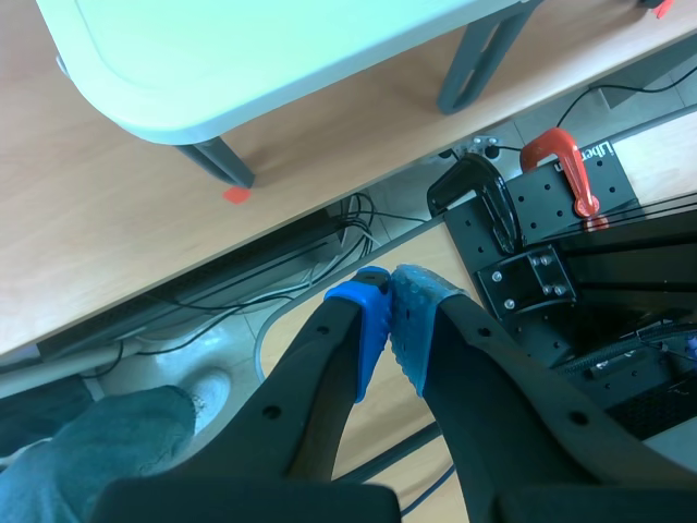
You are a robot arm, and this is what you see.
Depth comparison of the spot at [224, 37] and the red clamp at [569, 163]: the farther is the red clamp at [569, 163].
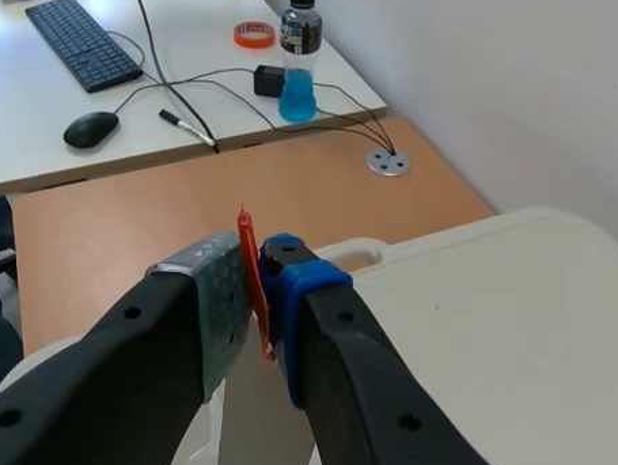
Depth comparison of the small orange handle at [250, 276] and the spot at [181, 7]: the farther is the spot at [181, 7].
